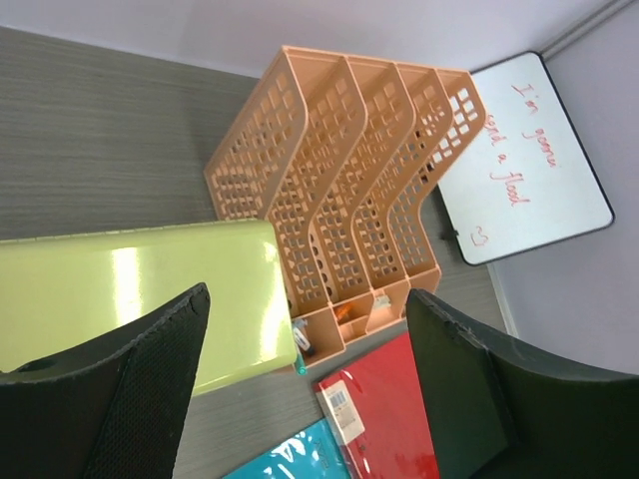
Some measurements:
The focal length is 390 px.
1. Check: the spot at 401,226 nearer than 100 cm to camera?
Yes.
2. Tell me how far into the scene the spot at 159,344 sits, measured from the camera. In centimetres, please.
About 9.7 cm.
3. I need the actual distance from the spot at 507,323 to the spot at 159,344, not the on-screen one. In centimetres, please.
Close to 92.8 cm.
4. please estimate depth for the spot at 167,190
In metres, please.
It's 0.562 m away.
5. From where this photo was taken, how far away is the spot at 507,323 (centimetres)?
I'd estimate 88.3 cm.
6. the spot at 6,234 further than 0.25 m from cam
Yes.
